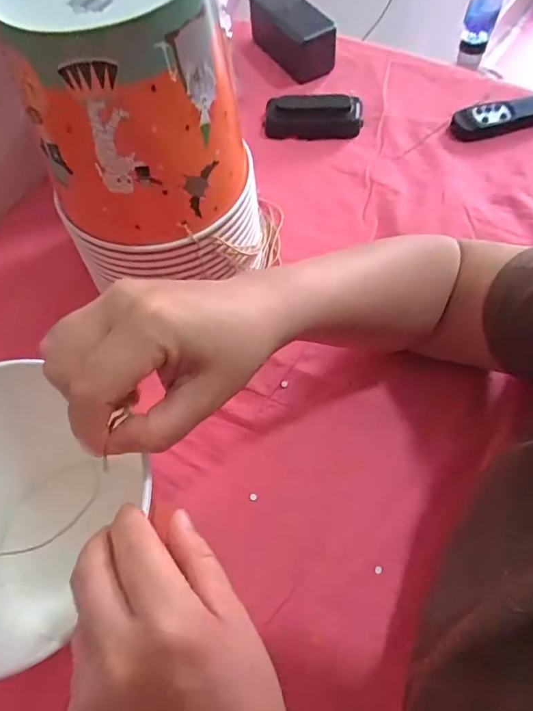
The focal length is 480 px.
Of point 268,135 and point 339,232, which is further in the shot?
point 268,135

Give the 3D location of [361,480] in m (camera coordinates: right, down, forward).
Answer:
(0.071, 0.097, 0.357)

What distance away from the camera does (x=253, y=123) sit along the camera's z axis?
600 millimetres

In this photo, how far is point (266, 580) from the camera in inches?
12.59

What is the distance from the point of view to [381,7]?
124.6 cm

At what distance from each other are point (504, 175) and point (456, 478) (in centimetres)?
33.9

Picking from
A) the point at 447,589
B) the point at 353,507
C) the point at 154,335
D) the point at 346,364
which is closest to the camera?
the point at 154,335

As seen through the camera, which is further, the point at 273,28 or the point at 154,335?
the point at 273,28

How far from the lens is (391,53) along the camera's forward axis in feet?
2.08

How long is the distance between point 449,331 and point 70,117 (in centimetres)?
29.9

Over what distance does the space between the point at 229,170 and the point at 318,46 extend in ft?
1.09

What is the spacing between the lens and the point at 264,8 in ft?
2.06

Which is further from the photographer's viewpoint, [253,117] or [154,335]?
[253,117]

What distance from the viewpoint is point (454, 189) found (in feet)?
1.67

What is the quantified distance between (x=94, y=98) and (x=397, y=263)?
0.690 feet

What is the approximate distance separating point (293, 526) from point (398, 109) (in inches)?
19.12

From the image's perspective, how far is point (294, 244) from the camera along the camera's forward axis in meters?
0.49

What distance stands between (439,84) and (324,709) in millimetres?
655

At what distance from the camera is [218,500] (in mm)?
353

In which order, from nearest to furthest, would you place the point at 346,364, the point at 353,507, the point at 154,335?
the point at 154,335 → the point at 353,507 → the point at 346,364

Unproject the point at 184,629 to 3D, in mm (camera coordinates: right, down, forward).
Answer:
(-29, 98, 159)

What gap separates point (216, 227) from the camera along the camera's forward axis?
1.217 feet

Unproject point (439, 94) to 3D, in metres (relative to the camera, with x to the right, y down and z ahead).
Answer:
(0.198, -0.298, 0.606)
